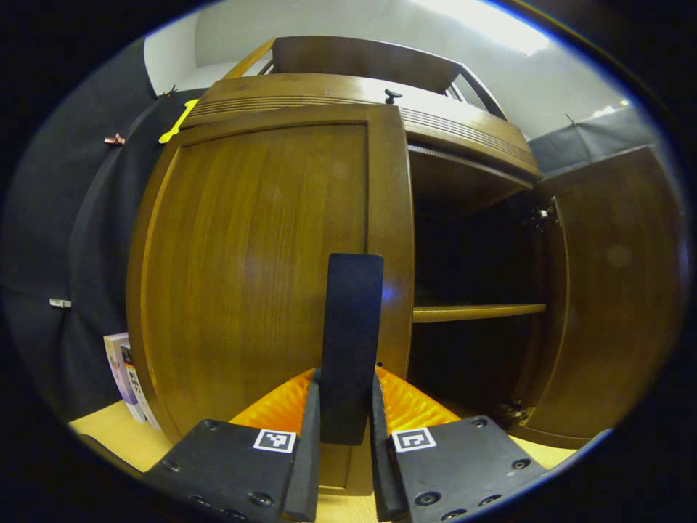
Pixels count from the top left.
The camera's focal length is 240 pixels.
> Quick one: depth of the spot at (260, 263)? Roughly is fine.
around 6 inches
> Okay, the spot at (167, 311) versus the dark upright handle at (352, 319): which one's closer to the camera?
the dark upright handle at (352, 319)
> What is the true 3D distance from the dark upright handle at (352, 319) to the spot at (167, 311)? Roughly is fine.
around 7 inches
> Estimate how far from the lens the spot at (520, 276) is. Roughly is fine.
around 13 inches
> closer to camera: the spot at (485, 245) or the spot at (356, 238)?
the spot at (356, 238)
